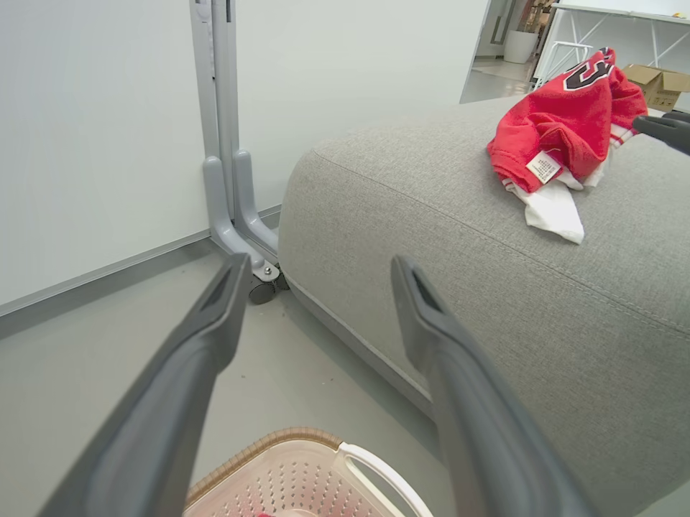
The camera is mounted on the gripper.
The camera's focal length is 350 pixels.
### Work out how far the small caster at (261, 291) is from the camera's viewpoint.
The depth is 26.6 inches.

### How far away does the grey metal upright post at (221, 108) sit from the point where this was shot?
Close to 24.9 inches.

### Compute the depth of the grey rail at (30, 301) in camera coordinates.
It's about 20.7 inches away.

